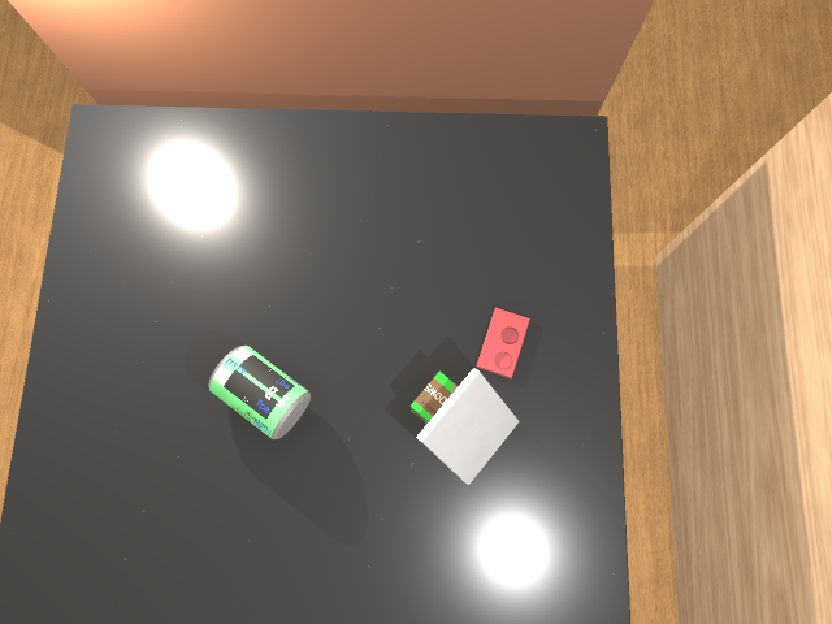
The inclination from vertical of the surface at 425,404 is 89 deg.
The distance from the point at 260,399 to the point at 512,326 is 0.34 m.
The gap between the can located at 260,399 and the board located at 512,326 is 0.22 m.
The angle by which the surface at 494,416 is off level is 52 deg.
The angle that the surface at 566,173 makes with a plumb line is 90 deg.
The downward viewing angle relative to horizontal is 76 deg.
